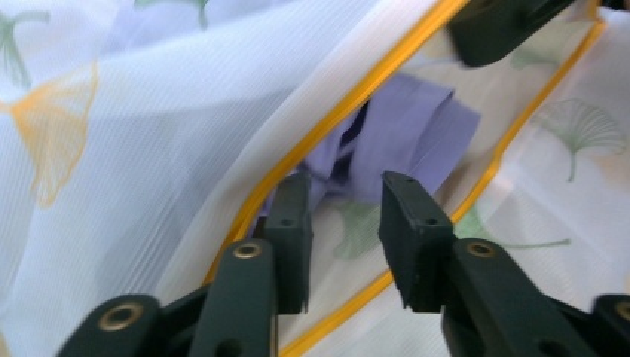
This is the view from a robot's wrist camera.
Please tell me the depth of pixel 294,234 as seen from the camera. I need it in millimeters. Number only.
73
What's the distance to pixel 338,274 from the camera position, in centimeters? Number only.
15.6
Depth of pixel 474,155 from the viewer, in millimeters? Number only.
196
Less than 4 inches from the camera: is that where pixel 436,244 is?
Yes
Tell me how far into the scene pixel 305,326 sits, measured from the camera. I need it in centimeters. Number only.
14.3
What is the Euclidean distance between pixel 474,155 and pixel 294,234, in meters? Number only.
0.162
